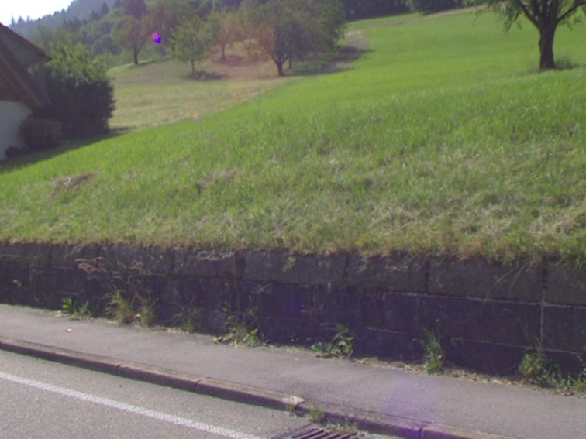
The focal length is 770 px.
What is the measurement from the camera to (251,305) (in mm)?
7797

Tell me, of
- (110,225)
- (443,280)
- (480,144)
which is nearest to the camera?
(443,280)

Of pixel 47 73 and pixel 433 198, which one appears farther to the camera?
pixel 47 73

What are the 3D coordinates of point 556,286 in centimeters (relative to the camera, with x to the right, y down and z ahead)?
(198, 49, 602)

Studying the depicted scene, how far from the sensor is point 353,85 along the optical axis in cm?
6045

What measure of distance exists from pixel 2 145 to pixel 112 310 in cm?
2981

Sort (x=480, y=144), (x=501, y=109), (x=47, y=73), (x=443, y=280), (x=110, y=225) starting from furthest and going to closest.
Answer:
(x=47, y=73) > (x=110, y=225) > (x=501, y=109) > (x=480, y=144) > (x=443, y=280)

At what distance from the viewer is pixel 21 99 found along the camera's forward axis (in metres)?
37.2

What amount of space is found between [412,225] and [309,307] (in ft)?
4.04

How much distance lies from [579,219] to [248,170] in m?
4.58

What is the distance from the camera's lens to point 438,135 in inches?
347

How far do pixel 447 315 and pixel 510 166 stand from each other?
1747 millimetres

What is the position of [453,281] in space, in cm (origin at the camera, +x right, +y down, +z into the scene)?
(131, 49, 652)

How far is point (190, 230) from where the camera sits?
8748mm

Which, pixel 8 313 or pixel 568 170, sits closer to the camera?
pixel 568 170

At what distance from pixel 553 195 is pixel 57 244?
6354 mm

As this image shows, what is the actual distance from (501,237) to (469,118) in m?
3.02

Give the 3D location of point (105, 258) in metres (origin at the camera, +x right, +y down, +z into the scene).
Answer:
(-2.32, 0.47, 9.41)

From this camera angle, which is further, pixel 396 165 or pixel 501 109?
pixel 501 109

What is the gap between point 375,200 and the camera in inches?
306

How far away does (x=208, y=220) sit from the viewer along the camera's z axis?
29.0 feet

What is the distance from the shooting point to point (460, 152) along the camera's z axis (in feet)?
26.6

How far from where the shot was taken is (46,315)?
982 centimetres
